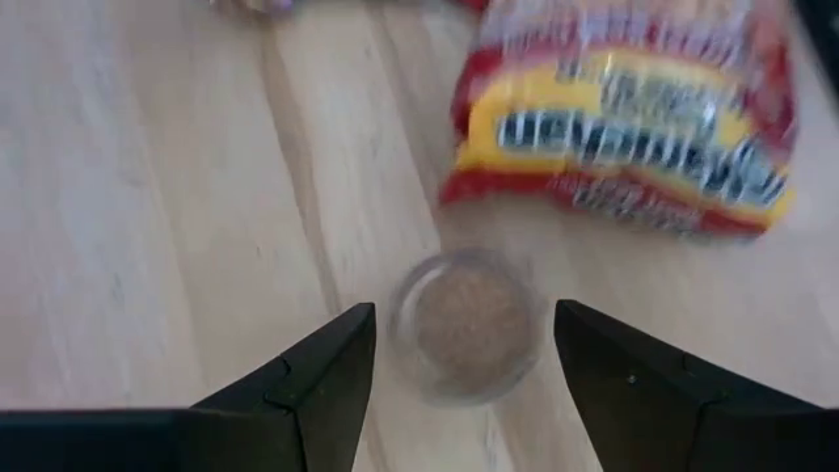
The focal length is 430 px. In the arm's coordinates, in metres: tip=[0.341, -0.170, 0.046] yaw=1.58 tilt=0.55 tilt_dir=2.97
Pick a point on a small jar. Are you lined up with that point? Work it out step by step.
Small jar: pixel (468, 319)
Spot straight below the gripper: (436, 317)
Offset right in the picture: about 0.012 m
Offset up in the picture: about 0.000 m
Picture right, in the arm's axes = (cos(yaw), sin(yaw)) = (cos(1.58), sin(1.58)) = (-0.009, 1.000)
Picture up, in the arm's axes = (-sin(yaw), cos(yaw)) = (-1.000, -0.009)
Move = offset right * picture right + offset up * picture up = 0.012 * (-0.009, 1.000) + 0.000 * (-1.000, -0.009) = (0.000, 0.012) m
Goal = tip + move = (0.341, -0.170) + (0.000, 0.012) = (0.341, -0.158) m
Length of the move = sqrt(0.000^2 + 0.012^2) = 0.012 m
Lined up (within 0.02 m)? 0.012 < 0.02, so yes
